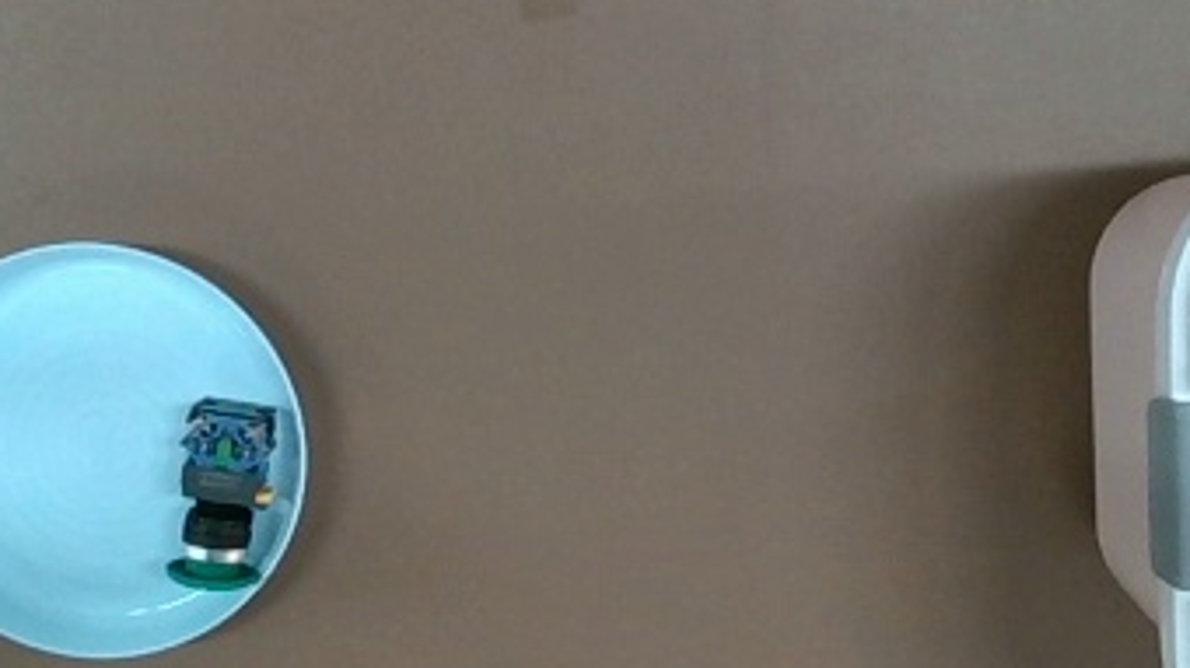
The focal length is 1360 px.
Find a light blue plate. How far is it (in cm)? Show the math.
Pixel: (47, 379)
Edges: (92, 246), (92, 655)
Size in pixels = 655 - 246 = 409 px
Real size: about 18.3 cm
Distance = focal length * real size / size in pixels = 1360 * 18.3 / 409 = 60.9 cm
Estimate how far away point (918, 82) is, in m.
0.586
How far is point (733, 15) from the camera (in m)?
0.582
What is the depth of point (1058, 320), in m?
0.601
